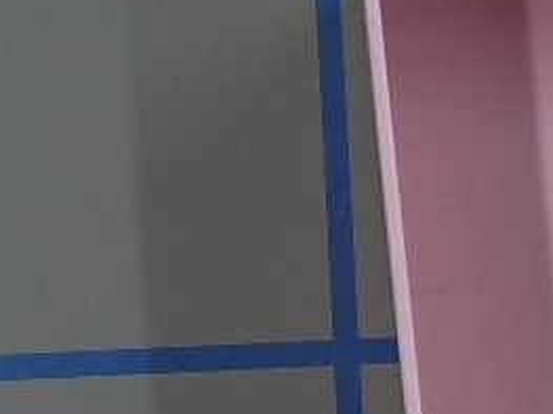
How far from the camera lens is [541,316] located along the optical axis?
0.36 metres

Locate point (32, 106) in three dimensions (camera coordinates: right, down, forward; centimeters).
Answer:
(-9.5, -3.9, 39.4)

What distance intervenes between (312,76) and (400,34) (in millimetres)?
38

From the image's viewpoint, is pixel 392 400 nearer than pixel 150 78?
Yes

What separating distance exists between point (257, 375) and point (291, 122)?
3.92 inches

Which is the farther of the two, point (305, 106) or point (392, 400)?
point (305, 106)

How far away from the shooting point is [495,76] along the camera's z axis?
1.273 feet

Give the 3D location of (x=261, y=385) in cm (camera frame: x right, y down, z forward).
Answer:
(-0.6, 6.7, 36.4)

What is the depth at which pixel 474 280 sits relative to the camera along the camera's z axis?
370 millimetres

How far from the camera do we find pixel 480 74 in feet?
1.27

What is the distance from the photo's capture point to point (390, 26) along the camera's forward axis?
39.4 centimetres

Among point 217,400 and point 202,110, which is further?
point 202,110

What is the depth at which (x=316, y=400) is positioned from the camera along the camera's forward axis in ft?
1.19

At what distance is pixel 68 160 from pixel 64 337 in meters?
0.07

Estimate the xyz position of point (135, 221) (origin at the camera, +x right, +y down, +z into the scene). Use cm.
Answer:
(-5.4, 0.6, 38.1)

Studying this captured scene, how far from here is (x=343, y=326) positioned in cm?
36.9

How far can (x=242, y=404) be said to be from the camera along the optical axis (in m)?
0.36

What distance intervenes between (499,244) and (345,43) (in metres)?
0.10

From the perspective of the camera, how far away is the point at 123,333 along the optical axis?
37.1 cm

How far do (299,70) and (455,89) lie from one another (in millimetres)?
61
